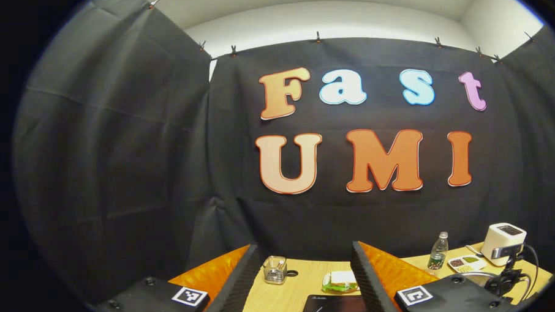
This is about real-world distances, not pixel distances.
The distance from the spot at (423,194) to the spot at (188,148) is 1.096 m.
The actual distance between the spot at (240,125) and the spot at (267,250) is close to 0.792 m.
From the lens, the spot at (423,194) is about 0.676 m away.
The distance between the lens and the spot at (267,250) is 0.964 m.
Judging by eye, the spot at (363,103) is 0.820 m from the camera.
